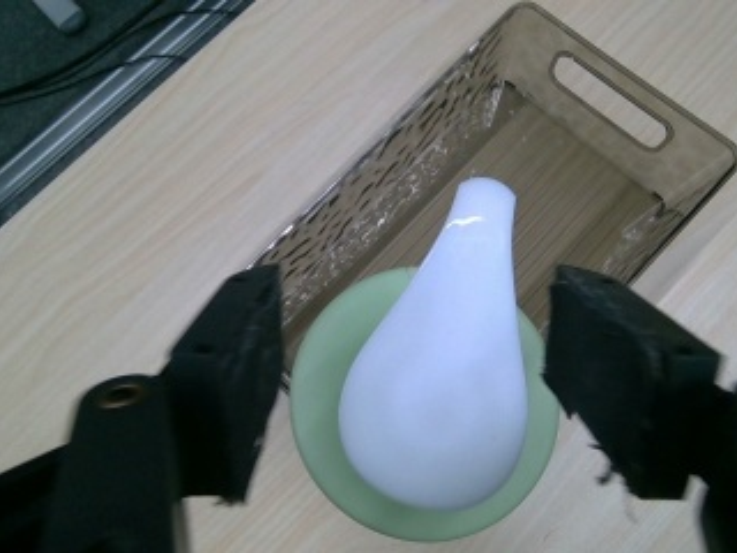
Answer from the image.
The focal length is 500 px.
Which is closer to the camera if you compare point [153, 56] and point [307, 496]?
point [307, 496]

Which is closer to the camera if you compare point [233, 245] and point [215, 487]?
point [215, 487]

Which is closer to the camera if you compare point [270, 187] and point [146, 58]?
point [270, 187]

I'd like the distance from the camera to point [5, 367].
35.7 centimetres

